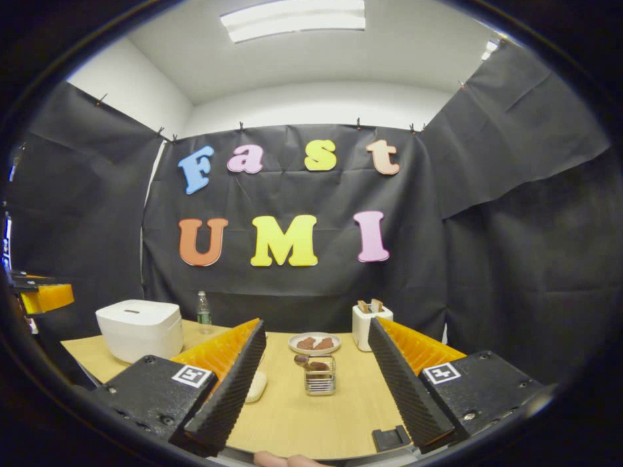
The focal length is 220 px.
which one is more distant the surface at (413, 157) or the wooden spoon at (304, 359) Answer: the surface at (413, 157)
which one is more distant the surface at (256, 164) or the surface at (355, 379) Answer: the surface at (256, 164)
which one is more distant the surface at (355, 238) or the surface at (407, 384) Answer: the surface at (355, 238)
